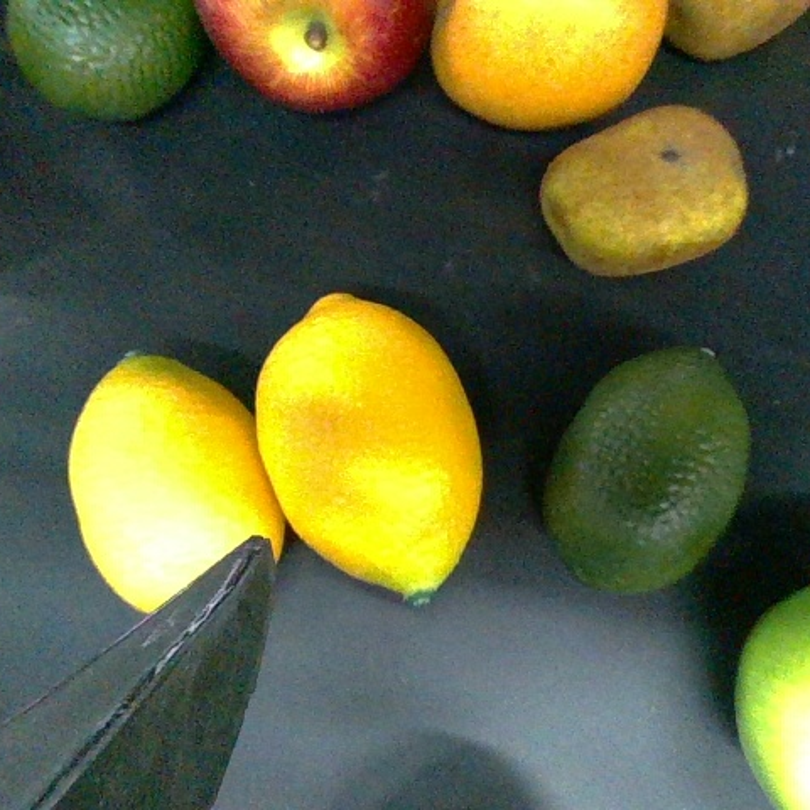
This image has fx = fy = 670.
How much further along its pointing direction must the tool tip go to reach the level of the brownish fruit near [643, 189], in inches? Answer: 6.0 inches
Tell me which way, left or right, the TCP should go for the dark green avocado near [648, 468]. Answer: right
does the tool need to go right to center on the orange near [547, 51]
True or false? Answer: true
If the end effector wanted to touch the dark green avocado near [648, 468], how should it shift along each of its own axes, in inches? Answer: 1.5 inches to the right; 1.5 inches down; 3.2 inches forward
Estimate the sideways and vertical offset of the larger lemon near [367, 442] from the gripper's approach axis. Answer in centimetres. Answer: 4.2 centimetres to the left; 3.2 centimetres down
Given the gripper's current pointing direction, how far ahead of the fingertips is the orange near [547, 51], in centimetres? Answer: 18.3 centimetres
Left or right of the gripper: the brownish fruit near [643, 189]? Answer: right
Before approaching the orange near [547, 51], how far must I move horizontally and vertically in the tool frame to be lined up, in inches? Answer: 0.5 inches to the right; 2.5 inches up
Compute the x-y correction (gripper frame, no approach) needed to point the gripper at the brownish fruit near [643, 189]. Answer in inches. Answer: 1.7 inches to the right; 0.9 inches up
